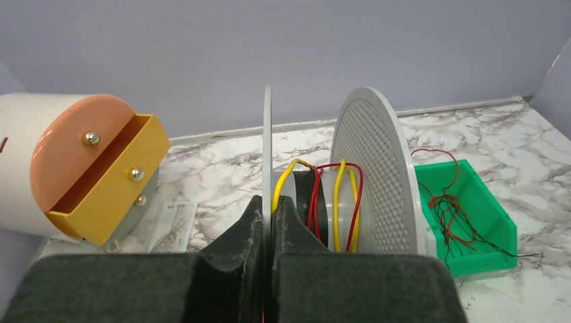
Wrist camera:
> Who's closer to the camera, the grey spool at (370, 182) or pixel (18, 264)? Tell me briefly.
Closer: the grey spool at (370, 182)
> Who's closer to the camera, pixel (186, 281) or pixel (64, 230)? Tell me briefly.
Closer: pixel (186, 281)
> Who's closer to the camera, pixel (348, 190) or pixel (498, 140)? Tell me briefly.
Closer: pixel (348, 190)
